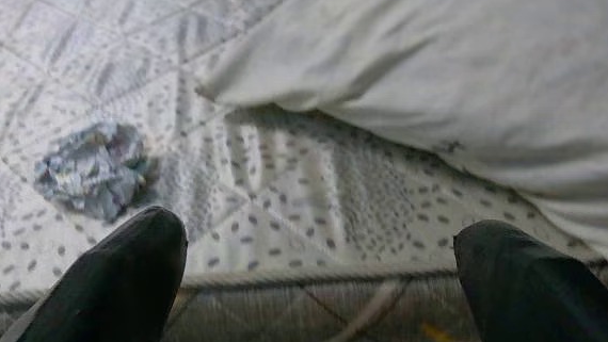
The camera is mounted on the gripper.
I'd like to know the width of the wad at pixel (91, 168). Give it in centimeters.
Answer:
8.3 cm or so.
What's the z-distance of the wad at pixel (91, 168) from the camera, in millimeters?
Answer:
That's 317 mm.
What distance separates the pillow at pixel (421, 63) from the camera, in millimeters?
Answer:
It's roughly 294 mm from the lens.
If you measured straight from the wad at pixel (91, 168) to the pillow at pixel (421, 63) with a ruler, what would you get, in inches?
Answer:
I'd say 9.7 in.
